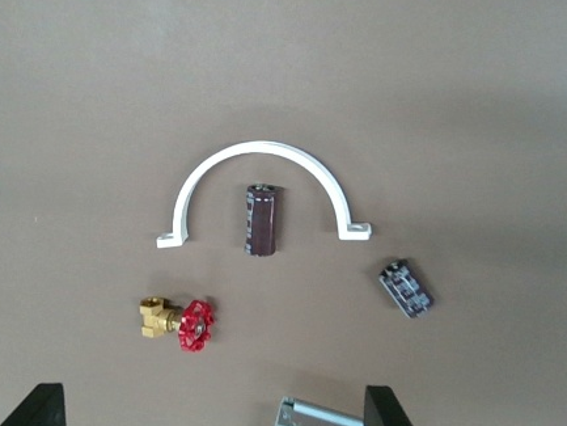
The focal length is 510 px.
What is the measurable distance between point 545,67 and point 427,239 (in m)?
0.168

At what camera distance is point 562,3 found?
0.409 metres

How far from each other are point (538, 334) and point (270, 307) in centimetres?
25.1

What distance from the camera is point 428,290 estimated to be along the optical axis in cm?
48.4

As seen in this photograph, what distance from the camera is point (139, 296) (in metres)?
0.523

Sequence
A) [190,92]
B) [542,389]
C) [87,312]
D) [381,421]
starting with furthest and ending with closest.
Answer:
[87,312] → [542,389] → [190,92] → [381,421]

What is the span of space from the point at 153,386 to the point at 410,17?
1.467 ft

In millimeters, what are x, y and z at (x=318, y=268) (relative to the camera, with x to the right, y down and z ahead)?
(33, 53, 491)

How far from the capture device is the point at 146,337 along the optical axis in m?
0.534

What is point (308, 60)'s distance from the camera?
1.447 feet

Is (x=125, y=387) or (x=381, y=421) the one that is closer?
(x=381, y=421)

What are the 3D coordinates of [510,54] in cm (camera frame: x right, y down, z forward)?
(18.1, -12.7, 42.2)

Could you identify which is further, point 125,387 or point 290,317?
point 125,387

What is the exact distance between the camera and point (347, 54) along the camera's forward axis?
436 mm

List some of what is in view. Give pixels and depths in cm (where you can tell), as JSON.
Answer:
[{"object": "small dark component", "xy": [405, 287], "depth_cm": 45.6}, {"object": "red-handled brass valve", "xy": [183, 321], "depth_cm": 47.7}, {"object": "capacitor", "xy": [261, 219], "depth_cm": 45.9}, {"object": "white half-ring clamp", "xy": [261, 147]}]

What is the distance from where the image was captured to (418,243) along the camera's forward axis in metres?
0.472

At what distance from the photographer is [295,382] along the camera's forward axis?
52.7cm

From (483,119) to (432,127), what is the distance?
0.041 m
